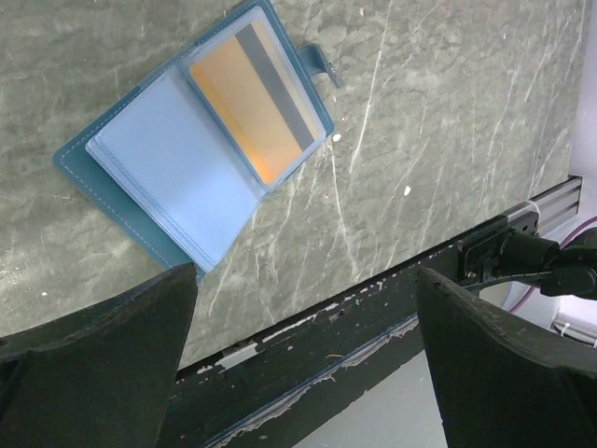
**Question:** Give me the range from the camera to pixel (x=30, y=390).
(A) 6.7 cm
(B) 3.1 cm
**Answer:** A

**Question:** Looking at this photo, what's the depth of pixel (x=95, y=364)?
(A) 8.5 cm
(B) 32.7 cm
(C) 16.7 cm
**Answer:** A

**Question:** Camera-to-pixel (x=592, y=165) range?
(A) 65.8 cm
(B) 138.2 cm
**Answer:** A

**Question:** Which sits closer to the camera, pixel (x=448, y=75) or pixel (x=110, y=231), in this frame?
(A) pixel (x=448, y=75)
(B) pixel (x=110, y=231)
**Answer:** B

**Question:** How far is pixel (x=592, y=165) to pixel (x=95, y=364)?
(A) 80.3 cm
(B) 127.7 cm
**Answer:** A

